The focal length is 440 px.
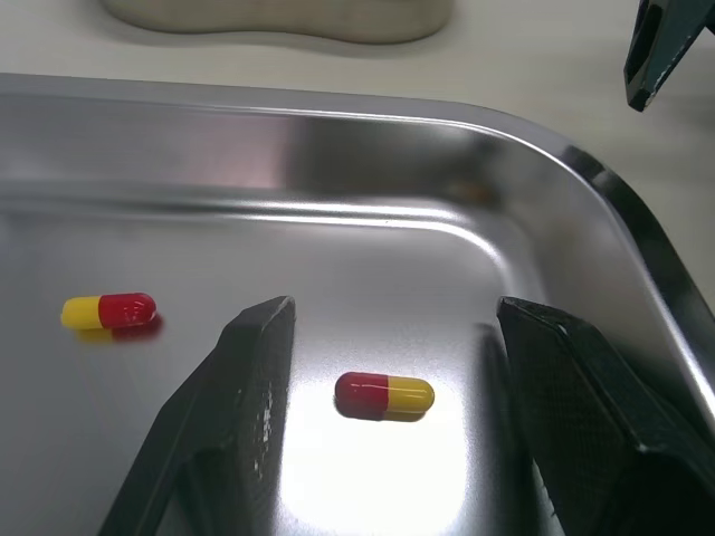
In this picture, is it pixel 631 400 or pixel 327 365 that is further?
pixel 327 365

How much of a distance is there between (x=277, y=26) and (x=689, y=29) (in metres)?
0.151

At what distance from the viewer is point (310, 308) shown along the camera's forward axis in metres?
0.107

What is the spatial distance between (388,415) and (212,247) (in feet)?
0.205

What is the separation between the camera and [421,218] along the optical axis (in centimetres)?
12.7

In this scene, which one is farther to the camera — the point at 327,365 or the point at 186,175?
the point at 186,175

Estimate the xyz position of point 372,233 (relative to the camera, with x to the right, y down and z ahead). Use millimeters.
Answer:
(3, -10, 122)

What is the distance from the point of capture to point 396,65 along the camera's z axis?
0.180m

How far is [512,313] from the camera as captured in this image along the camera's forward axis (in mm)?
103

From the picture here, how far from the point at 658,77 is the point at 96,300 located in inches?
5.05

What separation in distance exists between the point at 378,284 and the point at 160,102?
0.241 ft

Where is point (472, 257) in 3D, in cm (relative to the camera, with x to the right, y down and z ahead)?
(3.0, -0.3, 12.0)

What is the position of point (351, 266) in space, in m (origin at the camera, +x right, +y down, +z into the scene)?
(-0.003, -0.001, 0.115)

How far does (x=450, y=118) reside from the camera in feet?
0.384

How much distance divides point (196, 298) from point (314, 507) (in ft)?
0.179

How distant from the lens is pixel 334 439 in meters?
0.089

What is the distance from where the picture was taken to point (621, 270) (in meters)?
0.094

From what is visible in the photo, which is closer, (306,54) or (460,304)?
(460,304)

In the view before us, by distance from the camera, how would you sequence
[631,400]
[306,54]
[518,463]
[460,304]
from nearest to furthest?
[631,400] < [518,463] < [460,304] < [306,54]

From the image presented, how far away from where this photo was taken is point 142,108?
0.370 ft

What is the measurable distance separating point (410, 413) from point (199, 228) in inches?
2.89

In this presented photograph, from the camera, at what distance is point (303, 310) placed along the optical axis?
10.6 cm

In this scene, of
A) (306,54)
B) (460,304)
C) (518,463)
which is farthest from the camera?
(306,54)
